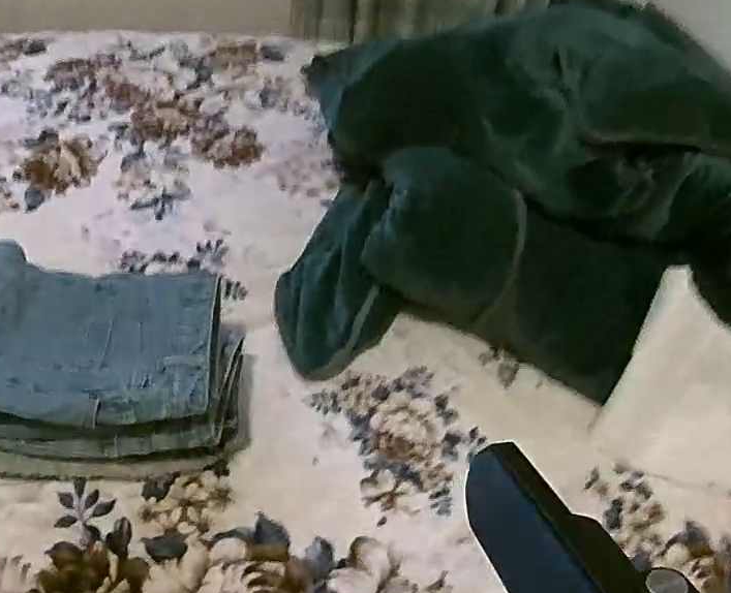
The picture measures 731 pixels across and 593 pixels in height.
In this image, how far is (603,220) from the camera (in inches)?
31.64

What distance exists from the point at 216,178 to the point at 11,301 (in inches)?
20.35

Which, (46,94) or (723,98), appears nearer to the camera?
(723,98)

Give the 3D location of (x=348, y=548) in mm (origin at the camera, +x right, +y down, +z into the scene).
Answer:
(-7, 259, 623)

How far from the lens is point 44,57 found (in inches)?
50.26

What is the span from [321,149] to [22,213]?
542mm

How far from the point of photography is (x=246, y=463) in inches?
26.17

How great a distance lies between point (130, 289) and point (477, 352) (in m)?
0.46

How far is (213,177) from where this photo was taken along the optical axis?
1.04 m

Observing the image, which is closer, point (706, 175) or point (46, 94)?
point (706, 175)

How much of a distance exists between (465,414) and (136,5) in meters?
1.41

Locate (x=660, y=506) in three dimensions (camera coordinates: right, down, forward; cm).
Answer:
(41.1, 27.6, 75.8)

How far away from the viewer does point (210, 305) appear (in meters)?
0.63

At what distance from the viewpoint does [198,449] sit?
606mm

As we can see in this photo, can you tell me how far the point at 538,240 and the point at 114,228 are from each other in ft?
2.03

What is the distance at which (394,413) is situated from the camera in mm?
755

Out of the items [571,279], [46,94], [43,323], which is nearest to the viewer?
[43,323]

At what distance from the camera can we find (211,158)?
3.528 ft

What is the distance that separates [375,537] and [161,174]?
0.70 m

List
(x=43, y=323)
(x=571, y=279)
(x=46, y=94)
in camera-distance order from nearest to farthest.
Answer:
(x=43, y=323)
(x=571, y=279)
(x=46, y=94)

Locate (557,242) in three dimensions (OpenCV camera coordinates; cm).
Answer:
(25.0, -6.5, 79.0)

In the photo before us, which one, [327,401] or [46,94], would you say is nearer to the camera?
[327,401]

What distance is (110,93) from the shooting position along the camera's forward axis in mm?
1189
